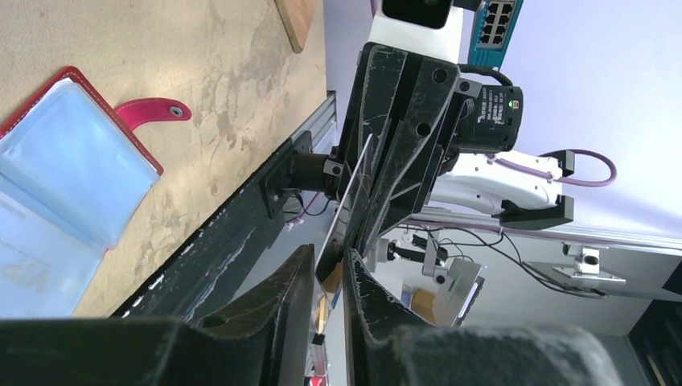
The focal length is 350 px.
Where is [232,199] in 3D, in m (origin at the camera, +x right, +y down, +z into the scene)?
(-0.139, 0.004, 0.421)

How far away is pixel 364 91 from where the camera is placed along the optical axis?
0.203 metres

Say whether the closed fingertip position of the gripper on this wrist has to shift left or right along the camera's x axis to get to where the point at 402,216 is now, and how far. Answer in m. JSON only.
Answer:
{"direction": "right", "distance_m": 0.045}

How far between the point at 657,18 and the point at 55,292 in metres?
0.880

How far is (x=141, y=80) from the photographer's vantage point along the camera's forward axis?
26.9 cm

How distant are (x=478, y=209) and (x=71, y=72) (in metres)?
0.485

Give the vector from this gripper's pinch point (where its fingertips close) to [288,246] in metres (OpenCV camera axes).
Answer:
(-0.095, 0.065, 0.465)

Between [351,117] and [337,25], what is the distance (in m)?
0.545

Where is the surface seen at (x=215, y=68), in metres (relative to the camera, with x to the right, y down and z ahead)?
(-0.138, -0.133, 0.360)

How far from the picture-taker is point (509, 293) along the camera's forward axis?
131.22 inches

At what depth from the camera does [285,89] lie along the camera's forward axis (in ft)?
1.769

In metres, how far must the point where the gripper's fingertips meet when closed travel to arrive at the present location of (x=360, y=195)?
0.043

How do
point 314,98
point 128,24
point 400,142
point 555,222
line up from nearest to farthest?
1. point 400,142
2. point 128,24
3. point 555,222
4. point 314,98

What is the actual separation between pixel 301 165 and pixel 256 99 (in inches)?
5.18

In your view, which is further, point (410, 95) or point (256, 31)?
point (256, 31)

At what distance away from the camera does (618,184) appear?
0.745 meters

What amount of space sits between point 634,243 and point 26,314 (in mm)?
1033

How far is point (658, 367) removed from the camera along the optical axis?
2.854 metres

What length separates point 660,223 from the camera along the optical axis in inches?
30.35

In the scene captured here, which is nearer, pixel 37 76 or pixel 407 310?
pixel 407 310

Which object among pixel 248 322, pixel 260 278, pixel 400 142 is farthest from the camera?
pixel 260 278

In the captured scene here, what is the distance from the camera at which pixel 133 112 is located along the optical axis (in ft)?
0.839

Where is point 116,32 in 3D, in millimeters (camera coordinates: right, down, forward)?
(-164, -116, 243)

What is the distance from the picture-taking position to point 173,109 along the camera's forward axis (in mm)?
256

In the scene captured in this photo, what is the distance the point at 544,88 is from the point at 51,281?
30.72 inches

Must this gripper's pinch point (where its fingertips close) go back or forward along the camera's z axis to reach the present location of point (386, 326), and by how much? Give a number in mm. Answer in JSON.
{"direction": "back", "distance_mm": 78}

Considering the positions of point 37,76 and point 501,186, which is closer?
point 37,76
